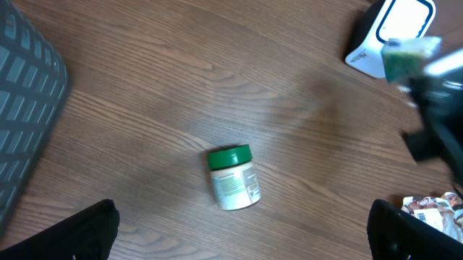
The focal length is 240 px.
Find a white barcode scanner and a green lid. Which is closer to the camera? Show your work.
White barcode scanner: at (396, 18), depth ~ 37.9 cm
Green lid: at (227, 158), depth ~ 32.3 cm
Comparison: 32.3 < 37.9
Closer: green lid
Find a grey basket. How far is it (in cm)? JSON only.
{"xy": [34, 79], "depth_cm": 25.1}
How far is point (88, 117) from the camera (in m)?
0.353
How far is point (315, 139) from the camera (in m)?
0.421
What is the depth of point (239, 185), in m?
0.322
